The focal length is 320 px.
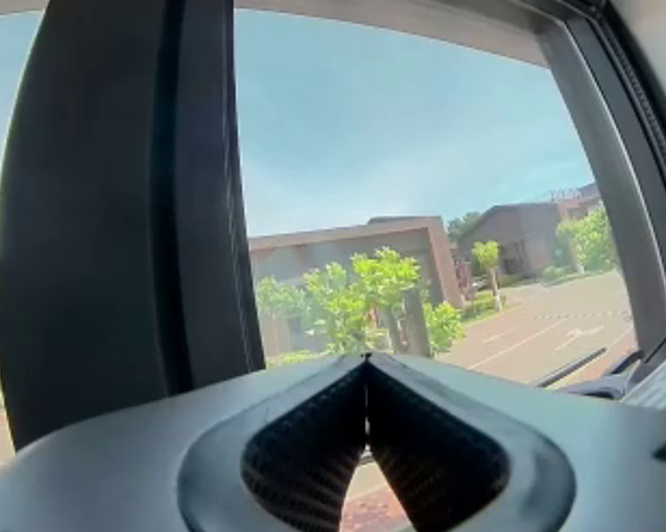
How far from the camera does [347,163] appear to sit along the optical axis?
441 millimetres

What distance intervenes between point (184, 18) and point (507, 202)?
0.559m

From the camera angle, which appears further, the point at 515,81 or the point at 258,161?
the point at 515,81

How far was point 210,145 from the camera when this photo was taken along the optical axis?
0.184 meters

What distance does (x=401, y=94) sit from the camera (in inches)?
18.53

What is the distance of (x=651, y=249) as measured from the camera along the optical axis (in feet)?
1.670

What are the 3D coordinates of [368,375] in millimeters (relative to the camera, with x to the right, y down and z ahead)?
(11, 35, 105)

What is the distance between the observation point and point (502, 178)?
1.754ft

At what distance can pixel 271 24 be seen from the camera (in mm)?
386

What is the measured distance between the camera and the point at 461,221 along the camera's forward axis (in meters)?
0.506

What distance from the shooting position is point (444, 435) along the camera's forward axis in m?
0.076

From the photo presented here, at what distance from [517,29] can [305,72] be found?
55.8 cm

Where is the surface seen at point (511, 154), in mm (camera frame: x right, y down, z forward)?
(342, -205, 544)

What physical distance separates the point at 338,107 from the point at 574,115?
0.594 meters

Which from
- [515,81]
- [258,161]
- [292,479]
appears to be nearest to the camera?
[292,479]

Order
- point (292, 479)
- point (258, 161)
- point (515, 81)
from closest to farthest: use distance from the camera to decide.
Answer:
point (292, 479) → point (258, 161) → point (515, 81)

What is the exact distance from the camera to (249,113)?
1.260ft

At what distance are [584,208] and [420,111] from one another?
46.3 centimetres

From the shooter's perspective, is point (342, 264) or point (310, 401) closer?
point (310, 401)

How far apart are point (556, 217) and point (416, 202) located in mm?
343

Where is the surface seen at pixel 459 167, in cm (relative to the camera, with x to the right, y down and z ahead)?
(21.3, -16.2, 50.6)

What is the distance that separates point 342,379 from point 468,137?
542 mm
